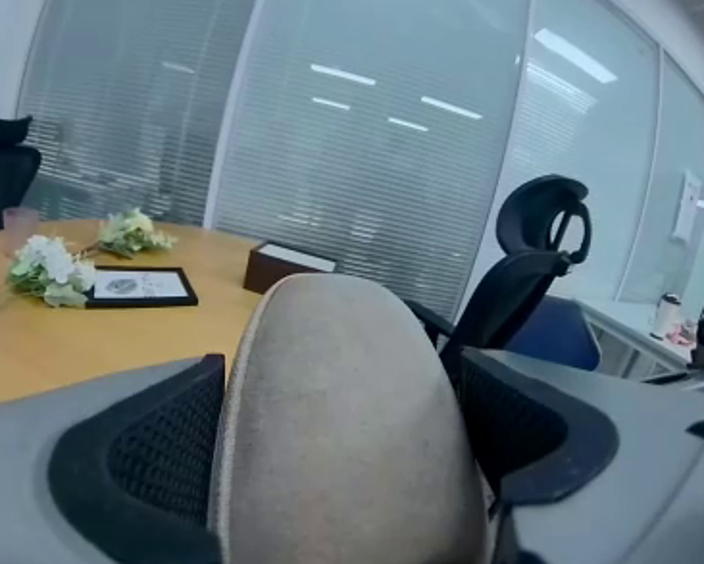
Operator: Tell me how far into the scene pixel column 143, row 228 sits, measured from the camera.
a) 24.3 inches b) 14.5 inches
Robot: a
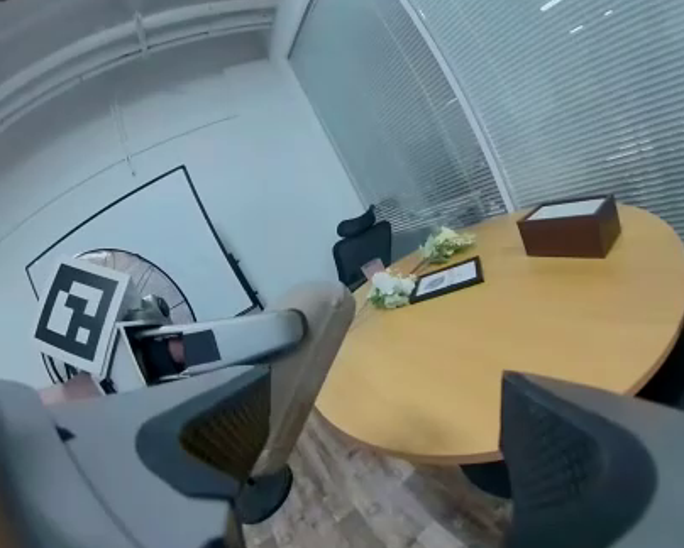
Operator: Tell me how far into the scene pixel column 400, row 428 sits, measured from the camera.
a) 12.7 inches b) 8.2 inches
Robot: a
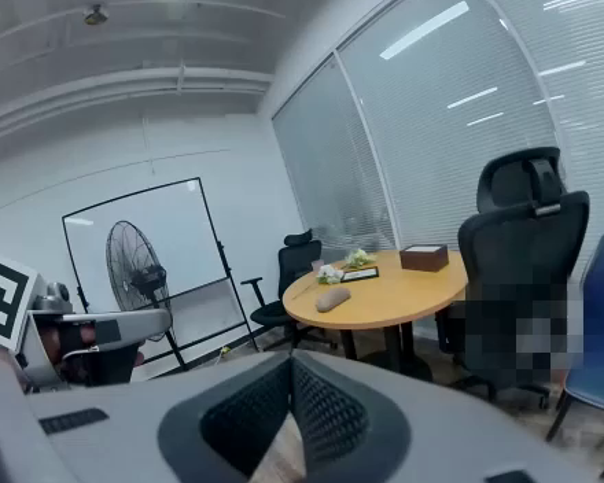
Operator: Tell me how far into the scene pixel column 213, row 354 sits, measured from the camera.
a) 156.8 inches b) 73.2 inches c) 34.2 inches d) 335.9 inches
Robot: b
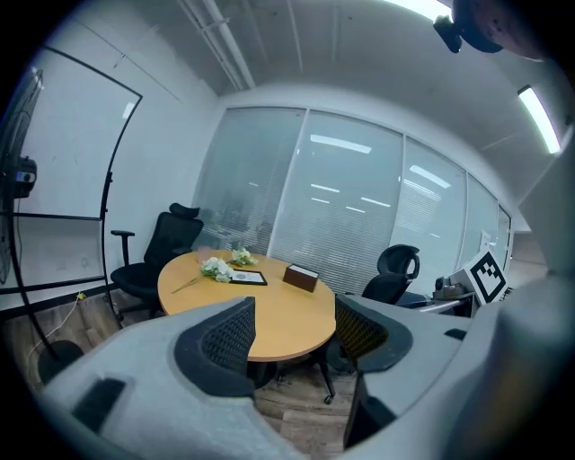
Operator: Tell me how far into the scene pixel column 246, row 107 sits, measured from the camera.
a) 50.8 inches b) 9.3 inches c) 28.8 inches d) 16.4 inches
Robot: a
